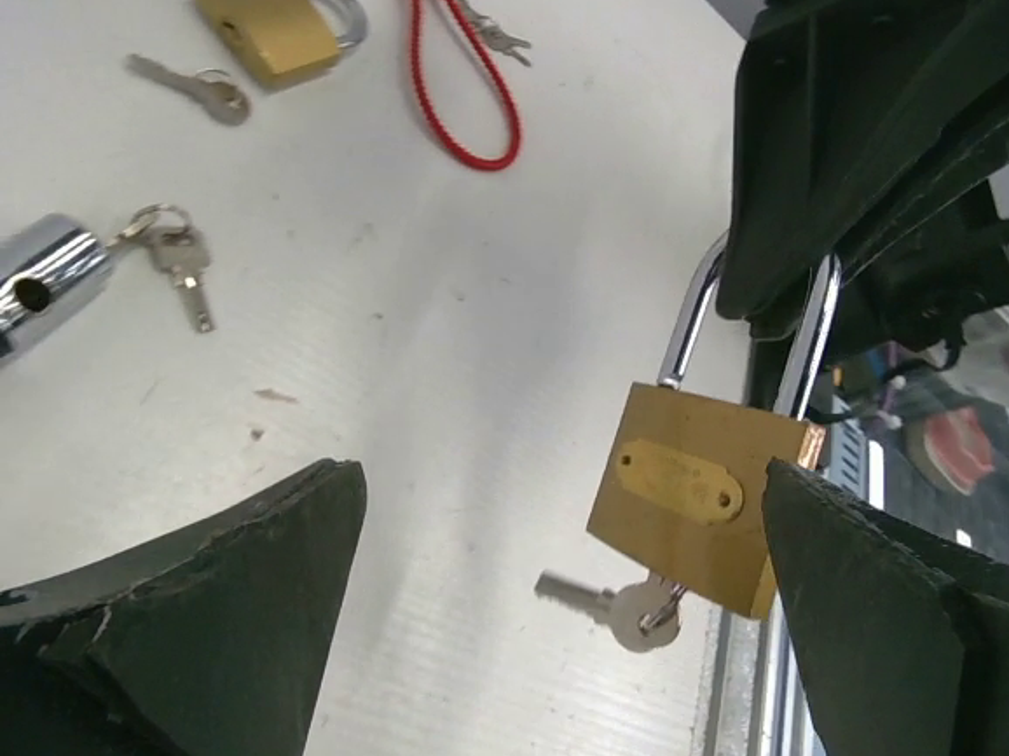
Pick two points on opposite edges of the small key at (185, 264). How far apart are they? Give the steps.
Real span ≈ 3.6 cm
Edges: (167, 228), (212, 318)
Apparent span = √((212 − 167)² + (318 − 228)²) = 101 px
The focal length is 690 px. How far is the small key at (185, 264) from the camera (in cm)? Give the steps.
Distance from the camera = focal length × real span / apparent span = 690 × 3.6 / 101 = 24.6 cm
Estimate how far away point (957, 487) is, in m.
0.550
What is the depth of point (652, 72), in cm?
47.6
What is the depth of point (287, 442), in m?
0.250
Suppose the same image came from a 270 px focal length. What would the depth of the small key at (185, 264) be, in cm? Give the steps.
Distance from the camera = focal length × real span / apparent span = 270 × 3.6 / 101 = 9.6 cm
